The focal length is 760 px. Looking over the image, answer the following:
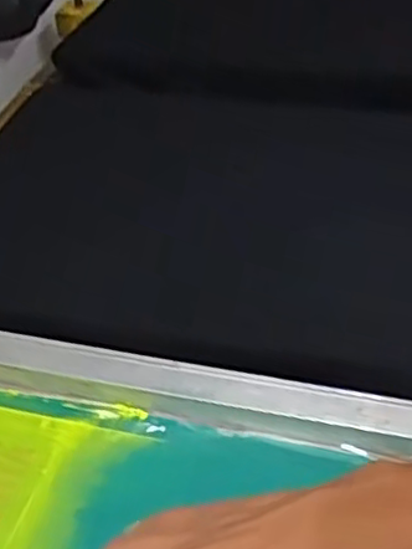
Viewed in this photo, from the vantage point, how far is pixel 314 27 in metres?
1.33

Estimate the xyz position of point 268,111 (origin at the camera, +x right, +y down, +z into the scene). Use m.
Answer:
(0.078, -0.198, 0.961)

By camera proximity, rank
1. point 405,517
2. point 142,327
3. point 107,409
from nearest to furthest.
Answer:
point 405,517 → point 107,409 → point 142,327

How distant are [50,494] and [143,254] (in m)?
0.23

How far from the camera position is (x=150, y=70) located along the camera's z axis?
103.8cm

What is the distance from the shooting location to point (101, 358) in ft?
2.02

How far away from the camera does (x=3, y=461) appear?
0.57 meters

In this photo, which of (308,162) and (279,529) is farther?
(308,162)

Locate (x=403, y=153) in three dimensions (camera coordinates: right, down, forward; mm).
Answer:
(225, -135, 876)

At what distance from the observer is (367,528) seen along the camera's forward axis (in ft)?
0.91

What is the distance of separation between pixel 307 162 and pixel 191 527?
0.61m

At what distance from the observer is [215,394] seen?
1.881 ft

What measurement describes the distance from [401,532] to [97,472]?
1.070 ft

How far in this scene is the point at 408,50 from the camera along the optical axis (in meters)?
1.34

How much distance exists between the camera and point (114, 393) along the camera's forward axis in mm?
601

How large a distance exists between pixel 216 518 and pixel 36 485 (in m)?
0.27

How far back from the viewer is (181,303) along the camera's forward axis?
675mm

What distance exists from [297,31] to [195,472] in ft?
3.21

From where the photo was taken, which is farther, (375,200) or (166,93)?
(166,93)

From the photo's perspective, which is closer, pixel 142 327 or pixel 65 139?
pixel 142 327

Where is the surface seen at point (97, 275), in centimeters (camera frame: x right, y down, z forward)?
(-9.7, 0.2, 68.8)

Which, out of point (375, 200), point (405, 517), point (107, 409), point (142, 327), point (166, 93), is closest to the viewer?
point (405, 517)

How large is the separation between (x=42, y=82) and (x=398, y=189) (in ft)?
1.63
